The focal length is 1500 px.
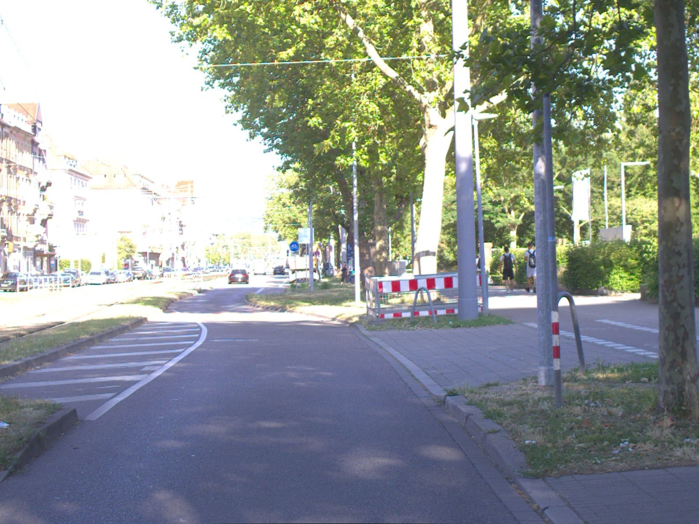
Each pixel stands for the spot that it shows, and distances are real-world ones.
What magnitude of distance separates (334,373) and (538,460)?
9258 mm

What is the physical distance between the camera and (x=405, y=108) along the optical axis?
43.7 m

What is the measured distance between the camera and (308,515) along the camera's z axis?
8.48 meters

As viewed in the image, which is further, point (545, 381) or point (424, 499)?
point (545, 381)

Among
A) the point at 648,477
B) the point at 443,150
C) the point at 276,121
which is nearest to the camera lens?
the point at 648,477

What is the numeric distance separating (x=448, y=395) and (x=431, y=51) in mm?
29371

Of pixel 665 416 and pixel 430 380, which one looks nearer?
pixel 665 416

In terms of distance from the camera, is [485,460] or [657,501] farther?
[485,460]

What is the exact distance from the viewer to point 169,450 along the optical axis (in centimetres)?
1106

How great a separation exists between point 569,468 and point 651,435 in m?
1.42

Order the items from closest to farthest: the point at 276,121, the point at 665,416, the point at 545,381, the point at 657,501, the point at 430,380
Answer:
1. the point at 657,501
2. the point at 665,416
3. the point at 545,381
4. the point at 430,380
5. the point at 276,121

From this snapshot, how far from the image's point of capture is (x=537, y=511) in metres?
8.65

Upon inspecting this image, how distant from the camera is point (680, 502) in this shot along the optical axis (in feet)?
28.3

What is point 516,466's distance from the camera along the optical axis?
1004 centimetres

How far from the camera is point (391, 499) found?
903 centimetres

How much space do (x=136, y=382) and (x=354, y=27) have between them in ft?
87.5

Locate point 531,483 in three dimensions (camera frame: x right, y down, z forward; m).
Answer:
(1.14, 1.38, 9.40)

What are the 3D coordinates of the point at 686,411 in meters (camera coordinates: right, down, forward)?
(2.58, 1.14, 11.50)

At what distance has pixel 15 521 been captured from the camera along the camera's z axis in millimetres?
8183

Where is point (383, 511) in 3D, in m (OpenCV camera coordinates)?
(0.19, 1.42, 8.57)

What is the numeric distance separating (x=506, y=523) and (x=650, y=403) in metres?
5.15

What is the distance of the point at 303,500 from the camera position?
29.3ft

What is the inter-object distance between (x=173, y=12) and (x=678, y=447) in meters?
29.2
